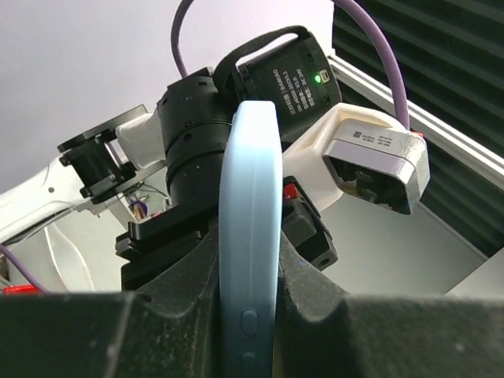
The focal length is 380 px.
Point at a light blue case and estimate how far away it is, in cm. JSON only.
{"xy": [251, 182], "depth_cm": 8.1}
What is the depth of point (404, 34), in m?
2.578
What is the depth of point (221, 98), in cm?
25.9
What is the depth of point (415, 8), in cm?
242.4
